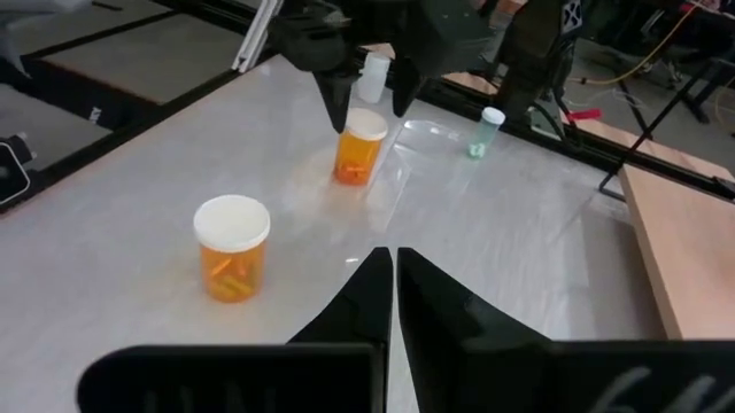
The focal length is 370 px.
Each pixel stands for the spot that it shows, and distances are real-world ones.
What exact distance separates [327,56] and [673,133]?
3.565 metres

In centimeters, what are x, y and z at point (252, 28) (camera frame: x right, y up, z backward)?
(-15.6, 24.4, -51.2)

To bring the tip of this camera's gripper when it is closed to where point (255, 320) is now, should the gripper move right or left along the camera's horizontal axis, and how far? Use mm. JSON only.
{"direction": "left", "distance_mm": 85}

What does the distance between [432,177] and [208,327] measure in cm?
27.6

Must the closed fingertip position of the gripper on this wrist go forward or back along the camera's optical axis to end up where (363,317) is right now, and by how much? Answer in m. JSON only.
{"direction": "back", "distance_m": 0.043}

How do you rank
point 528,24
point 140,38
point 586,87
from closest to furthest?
point 528,24, point 140,38, point 586,87

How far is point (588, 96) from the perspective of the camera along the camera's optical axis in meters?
2.936

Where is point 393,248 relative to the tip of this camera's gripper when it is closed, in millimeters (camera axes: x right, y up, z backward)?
(15, -20, -222)

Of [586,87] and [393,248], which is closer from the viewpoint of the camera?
[393,248]

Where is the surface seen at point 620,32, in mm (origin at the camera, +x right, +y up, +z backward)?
(2285, 1535, -3288)

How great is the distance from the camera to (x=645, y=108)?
301.6cm

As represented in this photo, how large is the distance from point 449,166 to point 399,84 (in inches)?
5.17

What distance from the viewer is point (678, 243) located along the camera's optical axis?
14.01 inches

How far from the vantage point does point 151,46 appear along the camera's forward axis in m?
2.126

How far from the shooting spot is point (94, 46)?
1.993 meters

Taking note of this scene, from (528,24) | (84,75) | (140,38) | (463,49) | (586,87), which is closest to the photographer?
(463,49)

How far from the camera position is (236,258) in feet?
0.734

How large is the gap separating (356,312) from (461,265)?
0.284 meters

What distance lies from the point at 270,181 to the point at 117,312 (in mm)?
166

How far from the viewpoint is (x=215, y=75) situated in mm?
477

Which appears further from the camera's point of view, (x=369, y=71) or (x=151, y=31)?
(x=151, y=31)

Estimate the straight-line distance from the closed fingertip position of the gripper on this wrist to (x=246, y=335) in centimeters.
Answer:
17.6

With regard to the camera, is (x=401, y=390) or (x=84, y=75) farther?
(x=84, y=75)

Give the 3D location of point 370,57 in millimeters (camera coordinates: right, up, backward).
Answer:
(7, 190, -481)

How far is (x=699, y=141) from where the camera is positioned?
2.826 meters

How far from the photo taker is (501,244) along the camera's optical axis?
0.366 metres

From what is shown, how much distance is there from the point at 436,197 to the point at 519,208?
99mm
